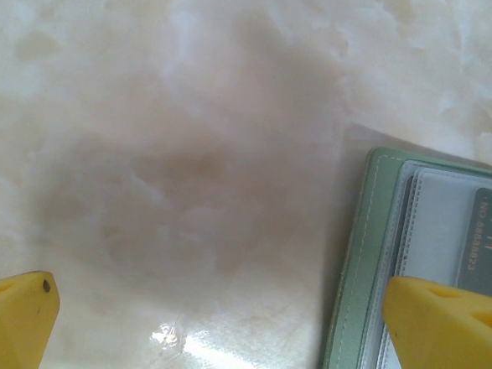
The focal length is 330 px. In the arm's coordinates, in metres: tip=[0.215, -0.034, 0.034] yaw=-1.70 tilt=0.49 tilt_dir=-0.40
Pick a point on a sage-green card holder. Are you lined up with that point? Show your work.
Sage-green card holder: pixel (422, 226)
Going straight down, the gripper lands at: (211, 267)
Gap right in the picture ≈ 0.077 m
Gap up in the picture ≈ 0.015 m
Picture right, in the arm's axes = (cos(yaw), sin(yaw)) = (cos(-1.70), sin(-1.70)) = (-0.129, -0.992)
Picture up, in the arm's axes = (-sin(yaw), cos(yaw)) = (0.992, -0.129)
Move = gap right × picture right + gap up × picture up = 0.077 × (-0.129, -0.992) + 0.015 × (0.992, -0.129) = (0.005, -0.078) m
New position = tip + move = (0.215, -0.034) + (0.005, -0.078) = (0.220, -0.112) m
Distance to move = √(0.005² + (-0.078)²) = 0.078 m
Lined up (within 0.02 m)? 0.078 ≥ 0.02, so no
